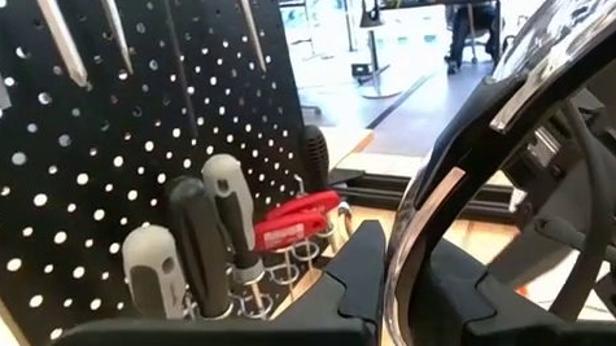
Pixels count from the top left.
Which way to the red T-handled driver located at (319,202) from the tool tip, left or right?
For the red T-handled driver located at (319,202), it's left.
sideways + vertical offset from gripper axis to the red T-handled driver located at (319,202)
To line the gripper up with the red T-handled driver located at (319,202) in its own frame, it should move 0.041 meters left and 0.108 meters down.
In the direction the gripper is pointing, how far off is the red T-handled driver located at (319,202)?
Close to 0.261 meters.
